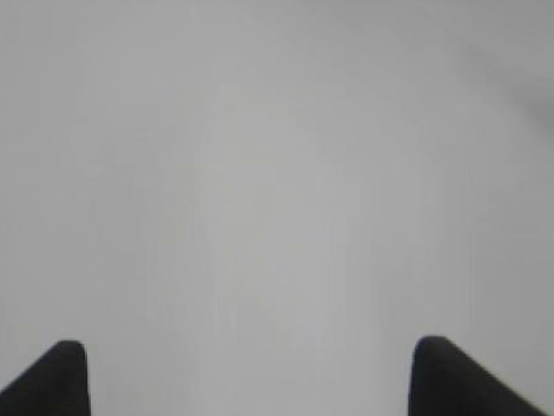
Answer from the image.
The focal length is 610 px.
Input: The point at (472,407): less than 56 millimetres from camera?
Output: No.
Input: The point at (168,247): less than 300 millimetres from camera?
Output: No.
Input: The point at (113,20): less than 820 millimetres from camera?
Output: Yes.
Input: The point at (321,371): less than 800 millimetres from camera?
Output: Yes.
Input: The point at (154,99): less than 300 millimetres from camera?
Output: No.
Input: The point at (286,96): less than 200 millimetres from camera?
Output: No.
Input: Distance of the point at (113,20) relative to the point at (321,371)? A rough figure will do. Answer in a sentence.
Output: I get 439 millimetres.
